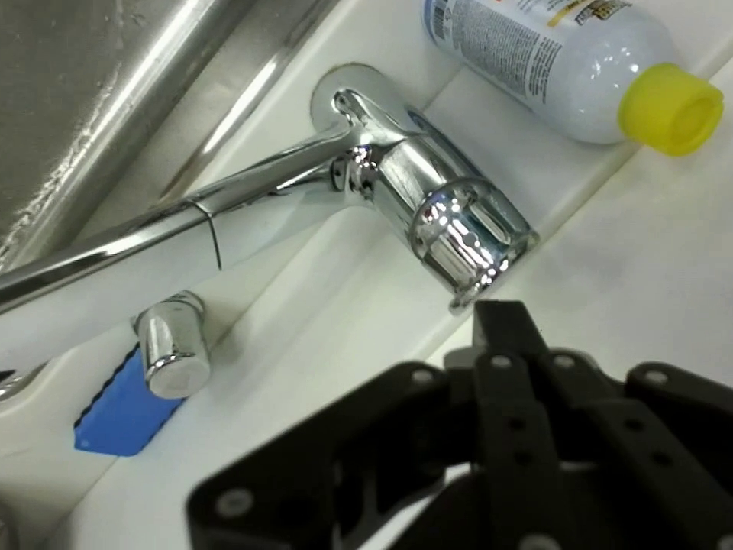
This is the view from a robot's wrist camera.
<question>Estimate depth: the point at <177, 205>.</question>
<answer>0.252 meters.</answer>
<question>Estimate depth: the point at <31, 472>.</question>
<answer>0.474 meters.</answer>
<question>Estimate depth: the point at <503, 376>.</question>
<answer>0.120 meters.</answer>
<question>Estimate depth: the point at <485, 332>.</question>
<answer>0.146 meters.</answer>
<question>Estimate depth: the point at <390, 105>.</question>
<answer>0.332 meters.</answer>
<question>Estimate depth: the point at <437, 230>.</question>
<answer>0.261 meters.</answer>
